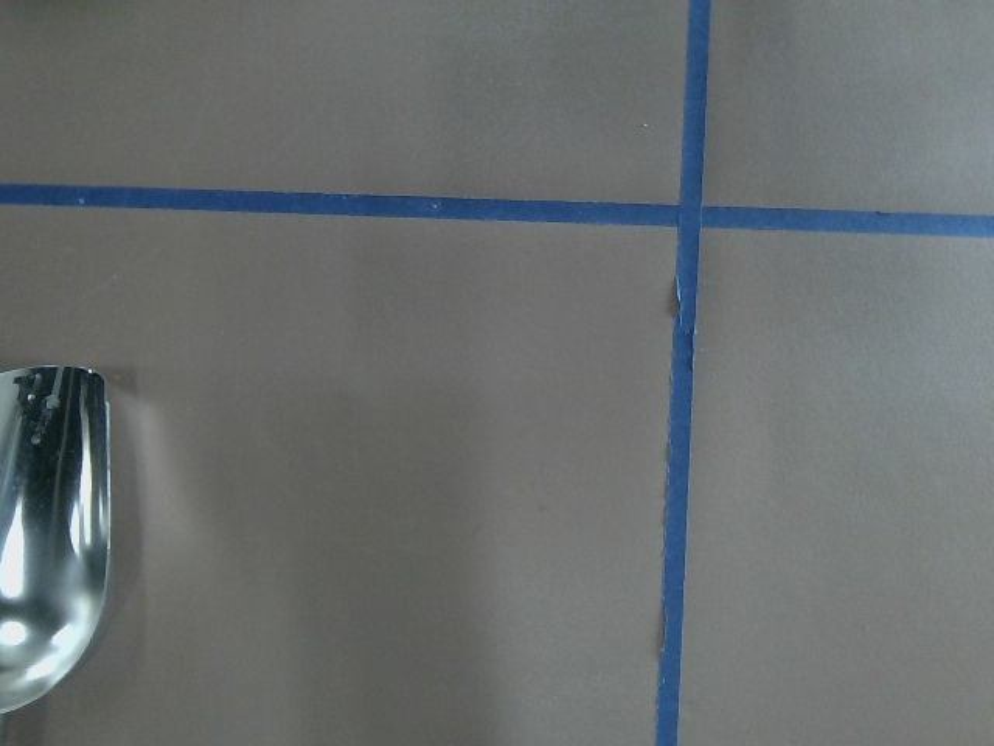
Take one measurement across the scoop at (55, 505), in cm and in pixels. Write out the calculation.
Physical span ~ 14.6 cm
Edges: (55, 366), (55, 686)
Span in pixels = 686 - 366 = 320 px
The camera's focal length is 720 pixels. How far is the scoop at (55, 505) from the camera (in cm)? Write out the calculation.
Distance from the camera = focal length * physical span / span in pixels = 720 * 14.6 / 320 = 32.9 cm
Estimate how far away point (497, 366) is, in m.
0.338
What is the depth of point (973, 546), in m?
0.331
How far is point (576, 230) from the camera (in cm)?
33.6
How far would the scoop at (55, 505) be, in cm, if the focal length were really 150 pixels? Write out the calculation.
Distance from the camera = focal length * physical span / span in pixels = 150 * 14.6 / 320 = 6.8 cm
